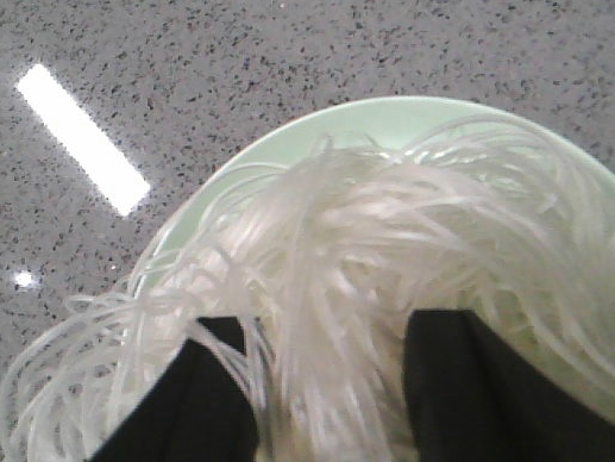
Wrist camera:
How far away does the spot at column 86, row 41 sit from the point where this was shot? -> Close to 29.1 cm.
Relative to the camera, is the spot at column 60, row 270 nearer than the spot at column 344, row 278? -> no
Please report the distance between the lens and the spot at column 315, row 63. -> The spot at column 315, row 63 sits about 24.1 cm away.
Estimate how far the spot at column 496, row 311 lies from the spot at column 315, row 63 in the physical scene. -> The distance is about 14.6 cm.
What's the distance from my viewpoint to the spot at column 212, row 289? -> It's about 13.5 cm away.
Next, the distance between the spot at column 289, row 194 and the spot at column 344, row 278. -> Around 2.9 cm, point to point.
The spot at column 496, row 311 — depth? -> About 13.0 cm.
